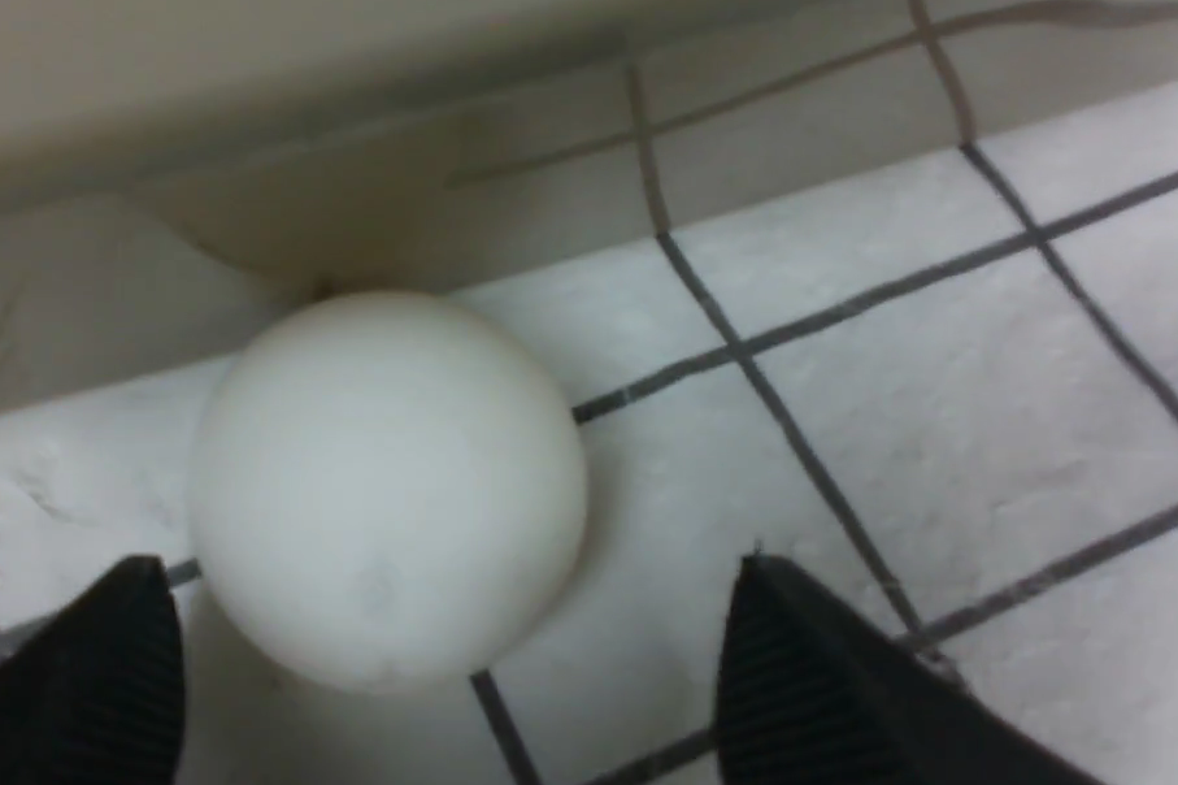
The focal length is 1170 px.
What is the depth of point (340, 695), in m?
0.13
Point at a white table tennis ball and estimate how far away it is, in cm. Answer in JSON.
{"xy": [388, 477], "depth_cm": 11.2}
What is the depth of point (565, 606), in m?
0.14
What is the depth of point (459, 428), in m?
0.12
